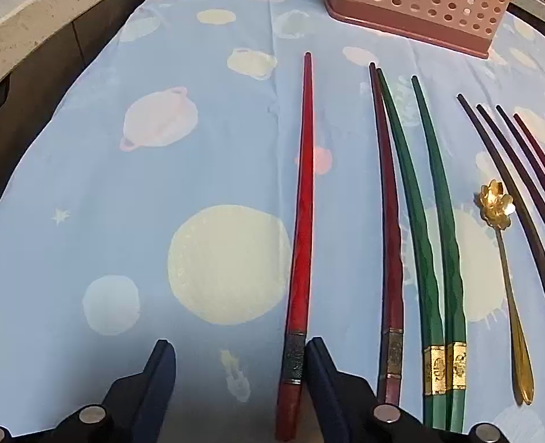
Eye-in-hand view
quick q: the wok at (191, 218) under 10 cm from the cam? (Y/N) I can't spot any wok.
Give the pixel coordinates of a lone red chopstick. (300, 238)
